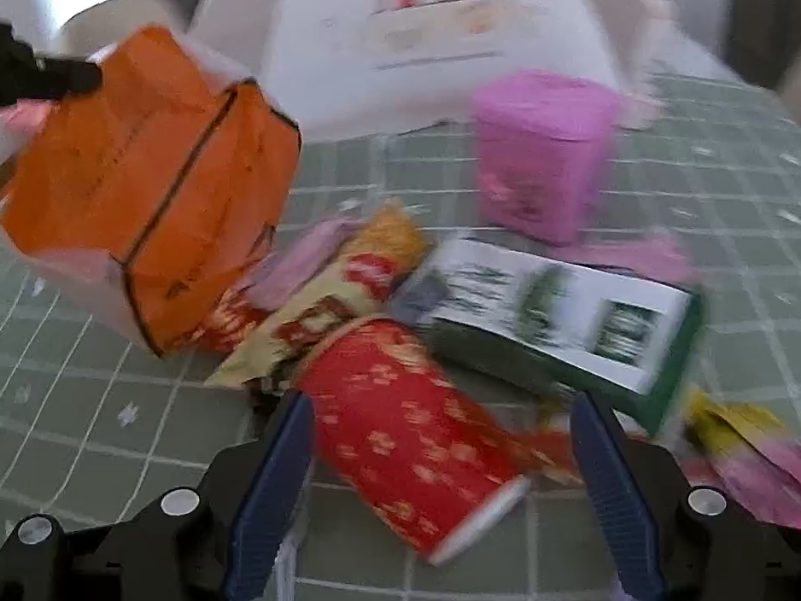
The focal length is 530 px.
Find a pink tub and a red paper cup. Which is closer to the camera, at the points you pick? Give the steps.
Pink tub: at (544, 154), depth ≈ 29.4 cm
Red paper cup: at (416, 436), depth ≈ 18.1 cm
Comparison: 18.1 < 29.4
Closer: red paper cup
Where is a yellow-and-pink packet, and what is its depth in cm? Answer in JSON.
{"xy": [766, 462], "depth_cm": 16.8}
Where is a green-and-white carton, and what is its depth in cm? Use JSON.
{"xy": [570, 321], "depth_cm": 23.6}
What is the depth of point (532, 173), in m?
0.31
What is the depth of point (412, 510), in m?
0.17
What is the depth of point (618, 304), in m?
0.23
